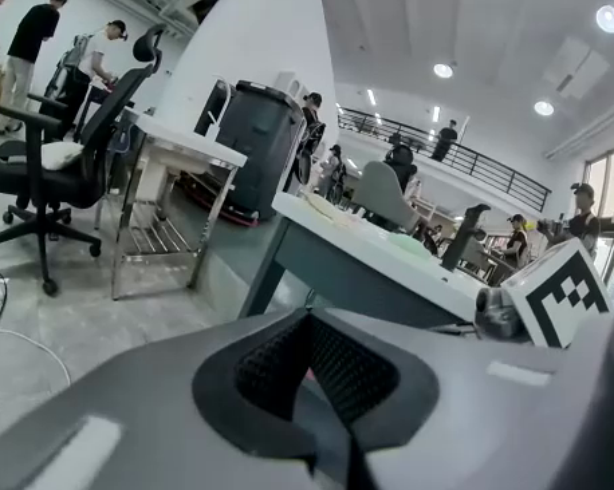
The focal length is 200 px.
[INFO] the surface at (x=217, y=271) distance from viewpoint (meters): 0.98
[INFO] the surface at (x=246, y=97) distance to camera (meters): 1.21
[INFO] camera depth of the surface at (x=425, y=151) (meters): 5.42
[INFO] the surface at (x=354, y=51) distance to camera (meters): 4.91
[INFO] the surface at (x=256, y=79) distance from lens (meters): 1.98
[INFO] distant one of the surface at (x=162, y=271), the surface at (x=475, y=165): surface at (x=475, y=165)
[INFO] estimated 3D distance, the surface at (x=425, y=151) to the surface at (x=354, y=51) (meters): 4.30
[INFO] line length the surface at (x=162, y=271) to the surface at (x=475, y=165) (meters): 7.23
